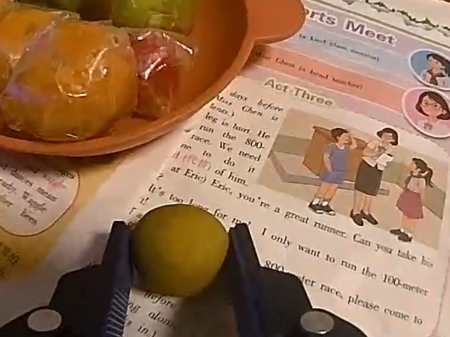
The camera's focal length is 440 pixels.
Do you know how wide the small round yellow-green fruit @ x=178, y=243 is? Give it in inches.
Looks like 1.0in.
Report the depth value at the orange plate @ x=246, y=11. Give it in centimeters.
About 16.3cm.
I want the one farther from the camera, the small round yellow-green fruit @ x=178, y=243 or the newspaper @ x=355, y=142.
The newspaper is further away.
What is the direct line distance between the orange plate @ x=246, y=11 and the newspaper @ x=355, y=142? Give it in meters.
About 0.064m, straight-line.
